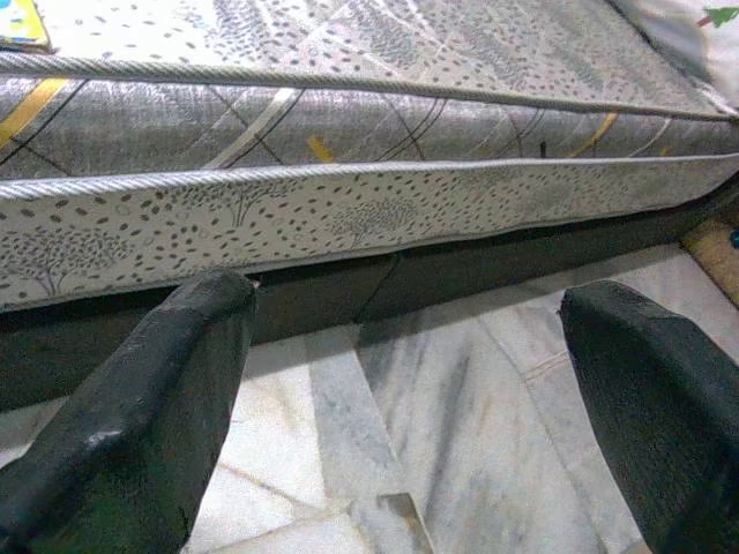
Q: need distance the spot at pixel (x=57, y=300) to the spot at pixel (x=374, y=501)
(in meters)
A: 0.460
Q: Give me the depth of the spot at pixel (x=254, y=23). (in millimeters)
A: 380
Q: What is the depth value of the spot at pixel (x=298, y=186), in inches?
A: 15.5
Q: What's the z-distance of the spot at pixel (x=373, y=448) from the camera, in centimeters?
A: 67.2
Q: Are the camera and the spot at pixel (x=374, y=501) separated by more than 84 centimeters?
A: No.
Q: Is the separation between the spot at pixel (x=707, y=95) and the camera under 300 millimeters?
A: No.
